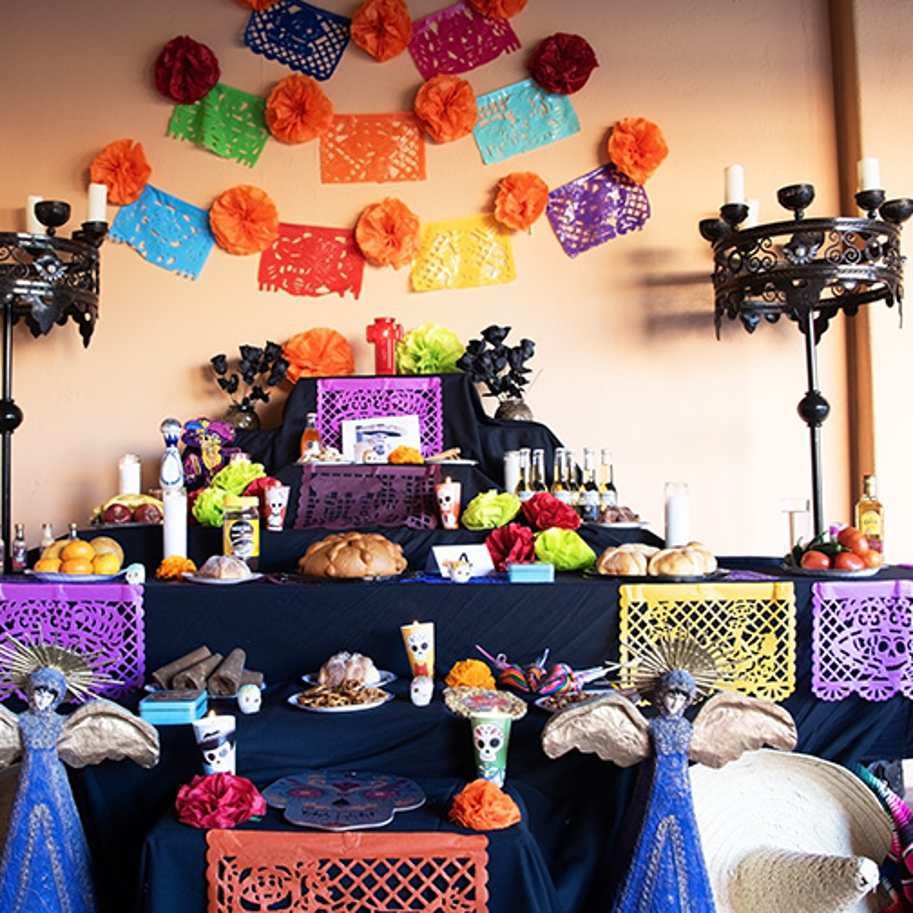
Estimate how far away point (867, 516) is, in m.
2.801
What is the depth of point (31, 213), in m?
3.730
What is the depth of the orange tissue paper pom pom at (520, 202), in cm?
371.1
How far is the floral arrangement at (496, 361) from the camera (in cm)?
347.1
